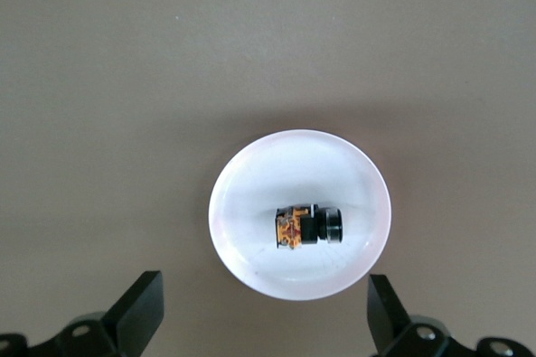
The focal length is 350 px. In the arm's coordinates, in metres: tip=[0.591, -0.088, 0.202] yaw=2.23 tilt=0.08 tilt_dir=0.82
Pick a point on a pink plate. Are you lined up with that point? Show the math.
Pink plate: at (263, 191)
Where the gripper would land: (276, 176)
Gap right in the picture: about -0.014 m
Gap up in the picture: about -0.017 m
Picture right, in the arm's axes = (cos(yaw), sin(yaw)) = (cos(2.23), sin(2.23)) = (-0.612, 0.790)
Picture up, in the arm's axes = (-sin(yaw), cos(yaw)) = (-0.790, -0.612)
Move = gap right * picture right + gap up * picture up = -0.014 * (-0.612, 0.790) + (-0.017) * (-0.790, -0.612) = (0.022, -0.001) m
Goal = tip + move = (0.591, -0.088) + (0.022, -0.001) = (0.613, -0.089) m
Length of the move = sqrt(0.022^2 + (-0.001)^2) = 0.022 m
Lined up (within 0.02 m)? 0.022 >= 0.02, so no
